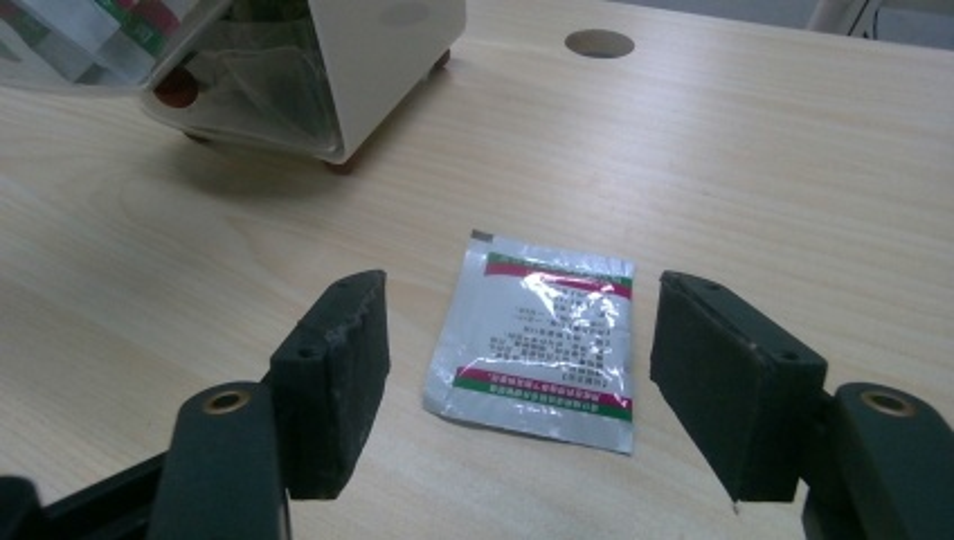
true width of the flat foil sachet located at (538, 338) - 0.07 m
